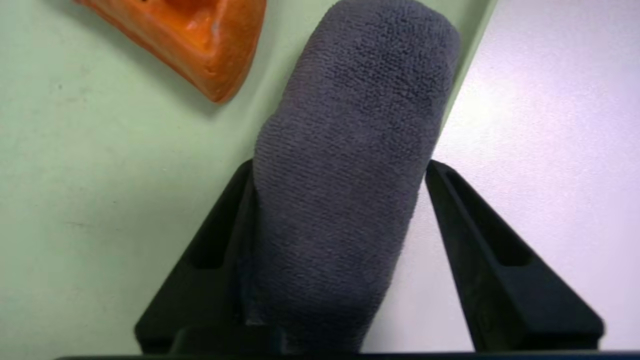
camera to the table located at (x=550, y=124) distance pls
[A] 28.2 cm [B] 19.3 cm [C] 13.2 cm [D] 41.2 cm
C
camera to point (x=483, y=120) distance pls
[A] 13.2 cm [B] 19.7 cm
A
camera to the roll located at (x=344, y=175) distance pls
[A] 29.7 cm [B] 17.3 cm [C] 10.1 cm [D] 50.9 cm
C
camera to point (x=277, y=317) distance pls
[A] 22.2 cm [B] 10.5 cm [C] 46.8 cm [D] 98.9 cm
B
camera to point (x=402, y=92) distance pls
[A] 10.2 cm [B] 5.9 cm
A
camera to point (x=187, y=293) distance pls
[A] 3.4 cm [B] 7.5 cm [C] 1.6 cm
B
